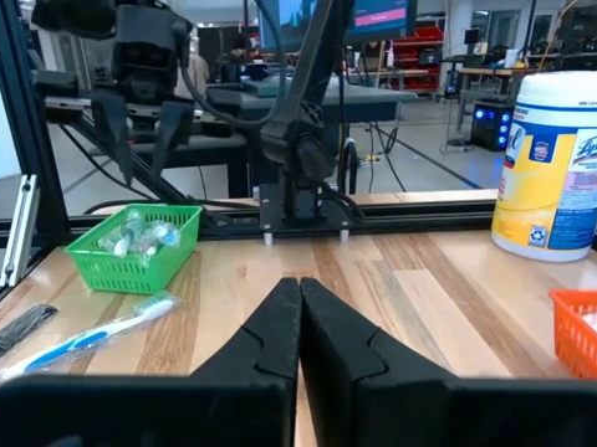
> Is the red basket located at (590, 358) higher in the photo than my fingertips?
No.
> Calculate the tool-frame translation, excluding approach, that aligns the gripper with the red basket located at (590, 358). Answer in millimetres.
The gripper should go 229 millimetres right and 137 millimetres down.
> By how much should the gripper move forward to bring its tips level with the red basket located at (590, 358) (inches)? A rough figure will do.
Still 6 inches.
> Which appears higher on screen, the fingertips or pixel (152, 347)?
The fingertips are higher in the photo.
